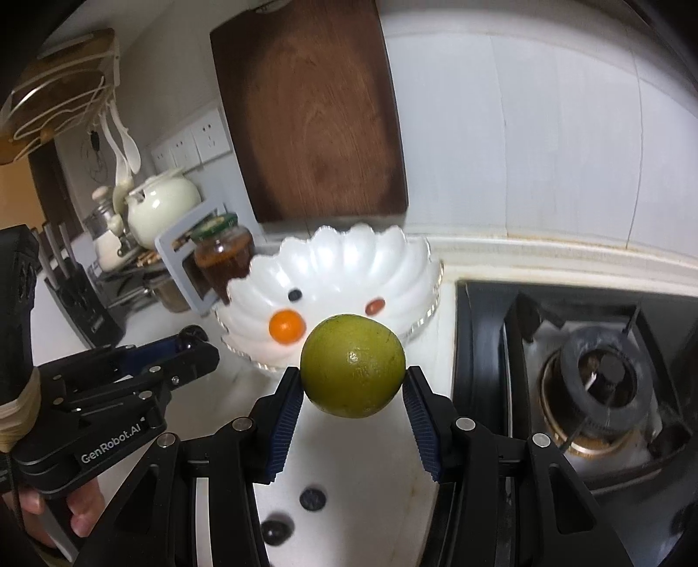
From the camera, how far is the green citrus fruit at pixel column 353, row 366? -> 10.5 cm
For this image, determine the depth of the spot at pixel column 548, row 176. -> 27.8 cm
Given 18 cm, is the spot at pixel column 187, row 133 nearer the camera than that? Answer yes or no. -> no
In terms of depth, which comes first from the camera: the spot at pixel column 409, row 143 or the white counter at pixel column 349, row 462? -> the white counter at pixel column 349, row 462
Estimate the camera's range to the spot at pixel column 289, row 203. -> 40.9 cm
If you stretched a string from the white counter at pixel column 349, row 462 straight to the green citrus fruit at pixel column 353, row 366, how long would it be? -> 15.8 cm
